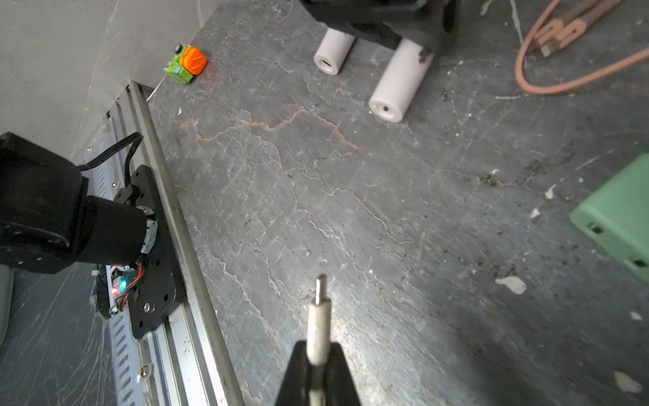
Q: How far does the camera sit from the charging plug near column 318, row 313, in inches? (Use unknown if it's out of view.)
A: 3.0in
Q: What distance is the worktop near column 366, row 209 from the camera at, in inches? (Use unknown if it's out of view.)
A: 7.7in
